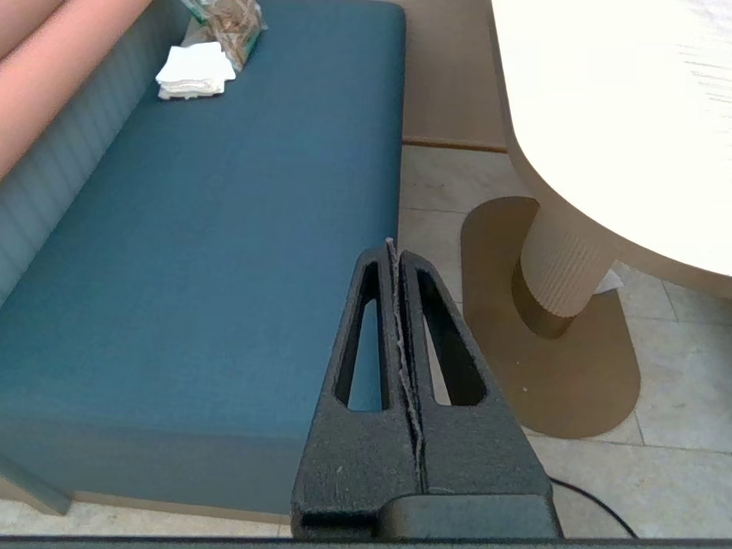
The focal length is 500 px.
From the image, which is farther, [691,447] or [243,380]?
[691,447]

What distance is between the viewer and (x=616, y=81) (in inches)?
19.01

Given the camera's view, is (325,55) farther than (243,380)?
Yes

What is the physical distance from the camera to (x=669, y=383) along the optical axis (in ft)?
3.65

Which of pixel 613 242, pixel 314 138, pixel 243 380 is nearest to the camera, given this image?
pixel 613 242

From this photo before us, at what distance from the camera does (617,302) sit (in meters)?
1.22

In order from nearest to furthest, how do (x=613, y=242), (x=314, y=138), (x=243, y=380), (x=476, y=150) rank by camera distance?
(x=613, y=242) < (x=243, y=380) < (x=314, y=138) < (x=476, y=150)

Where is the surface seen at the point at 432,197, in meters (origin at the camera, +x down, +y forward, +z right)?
(-0.217, 1.422, 0.187)

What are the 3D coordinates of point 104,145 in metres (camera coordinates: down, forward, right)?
(-0.223, 0.838, -0.452)

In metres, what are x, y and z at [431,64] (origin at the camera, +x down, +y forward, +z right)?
(-0.585, 1.395, 0.180)

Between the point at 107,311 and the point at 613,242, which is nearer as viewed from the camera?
the point at 613,242

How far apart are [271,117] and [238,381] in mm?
542

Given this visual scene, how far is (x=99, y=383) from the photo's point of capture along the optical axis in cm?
55.9

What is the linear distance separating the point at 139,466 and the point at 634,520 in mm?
873

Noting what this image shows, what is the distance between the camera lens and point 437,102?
58.31 inches

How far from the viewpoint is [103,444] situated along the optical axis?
1.940 ft

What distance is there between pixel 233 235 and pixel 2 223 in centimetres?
29.6

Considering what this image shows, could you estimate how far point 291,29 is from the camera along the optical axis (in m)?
1.15

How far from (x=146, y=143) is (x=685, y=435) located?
1195mm

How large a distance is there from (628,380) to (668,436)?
12.9 centimetres

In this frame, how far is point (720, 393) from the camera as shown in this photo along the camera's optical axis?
1.10 m

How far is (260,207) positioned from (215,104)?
0.31 metres

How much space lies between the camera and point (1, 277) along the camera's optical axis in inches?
24.76
